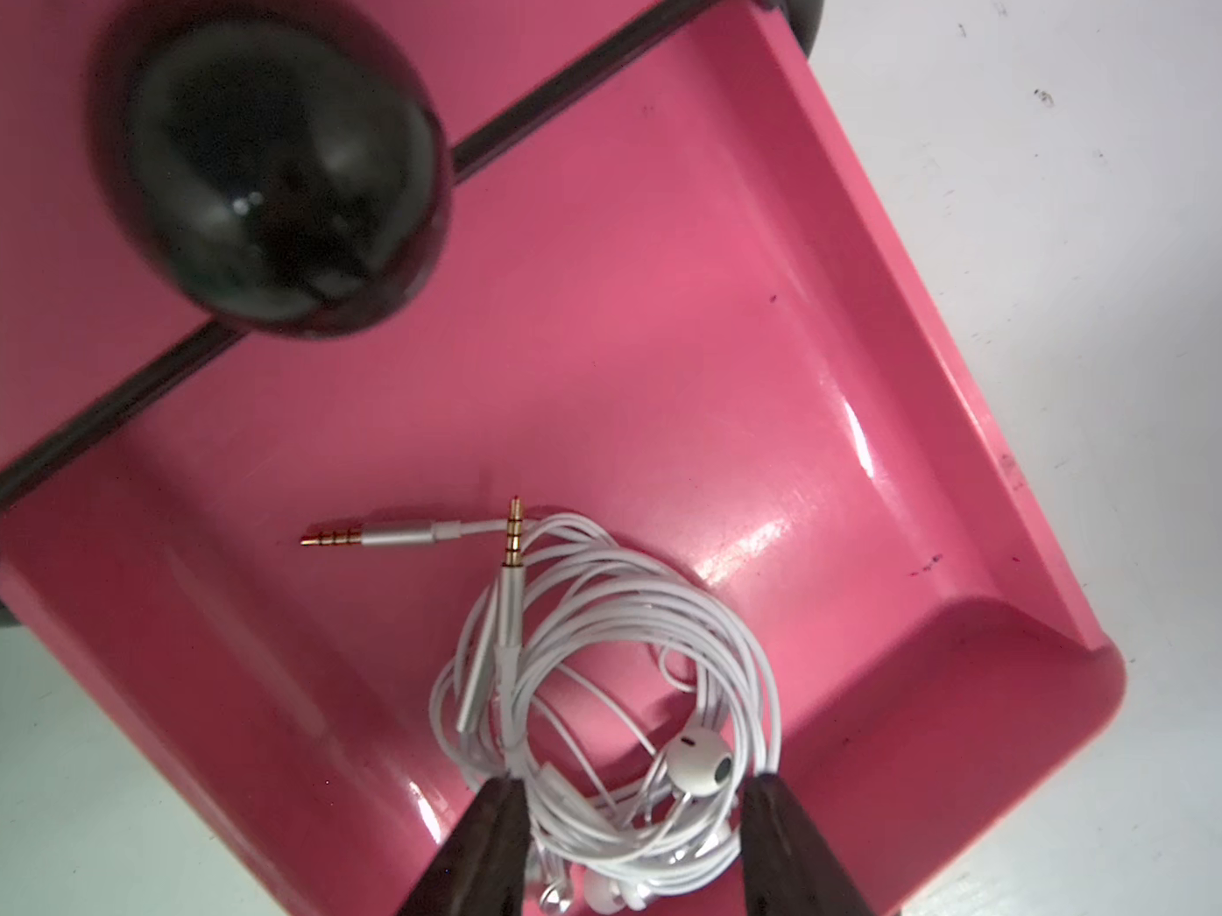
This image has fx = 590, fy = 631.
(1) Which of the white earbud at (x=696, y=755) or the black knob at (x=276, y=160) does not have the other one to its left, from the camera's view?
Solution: the black knob
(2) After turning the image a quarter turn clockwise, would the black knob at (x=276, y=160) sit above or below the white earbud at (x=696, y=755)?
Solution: above
